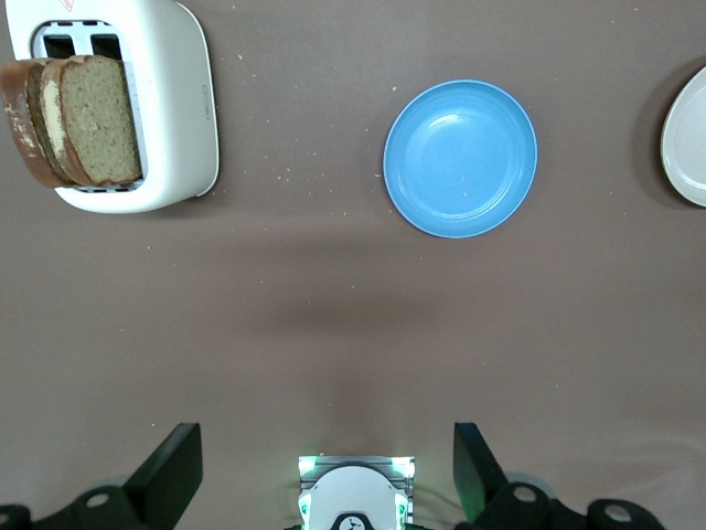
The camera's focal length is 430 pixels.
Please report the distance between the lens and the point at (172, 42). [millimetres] ~422 mm
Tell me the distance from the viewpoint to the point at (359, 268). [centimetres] ~61.7 cm
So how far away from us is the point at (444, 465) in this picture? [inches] ~28.5 in
